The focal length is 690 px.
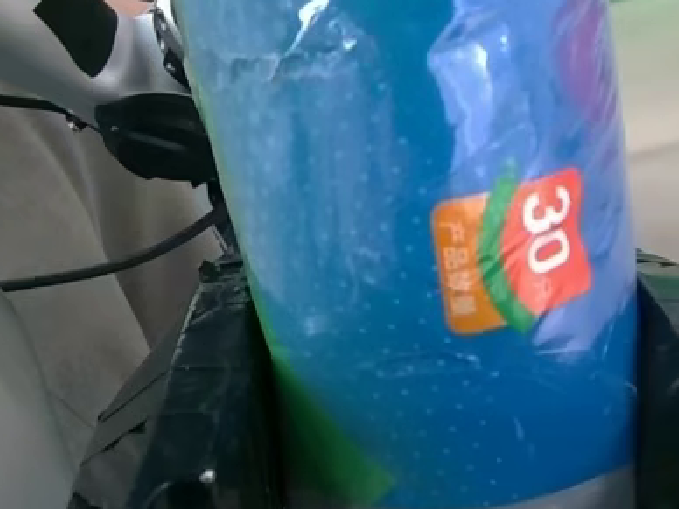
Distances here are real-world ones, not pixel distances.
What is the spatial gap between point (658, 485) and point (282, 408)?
37 millimetres

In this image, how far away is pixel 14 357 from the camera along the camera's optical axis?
245 mm

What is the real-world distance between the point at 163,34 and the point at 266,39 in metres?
0.317

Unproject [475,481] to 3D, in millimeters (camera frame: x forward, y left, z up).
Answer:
(66, -13, -21)

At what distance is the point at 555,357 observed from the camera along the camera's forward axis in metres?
0.063

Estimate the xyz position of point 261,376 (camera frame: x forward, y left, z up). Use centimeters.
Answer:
(6.8, 0.7, -1.2)

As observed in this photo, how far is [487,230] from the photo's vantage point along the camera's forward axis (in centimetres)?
5.8

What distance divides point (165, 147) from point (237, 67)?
0.300 metres

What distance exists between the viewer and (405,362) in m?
0.062

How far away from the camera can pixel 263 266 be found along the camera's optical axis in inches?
2.56

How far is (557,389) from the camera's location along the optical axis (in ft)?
0.209

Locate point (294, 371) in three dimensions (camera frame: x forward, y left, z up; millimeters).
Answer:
(67, 4, -11)

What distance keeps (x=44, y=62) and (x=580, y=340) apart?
31.3cm

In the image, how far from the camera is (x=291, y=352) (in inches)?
2.63

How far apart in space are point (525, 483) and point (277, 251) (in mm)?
32

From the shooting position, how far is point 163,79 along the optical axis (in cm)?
35.1

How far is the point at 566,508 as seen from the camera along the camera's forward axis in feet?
0.223
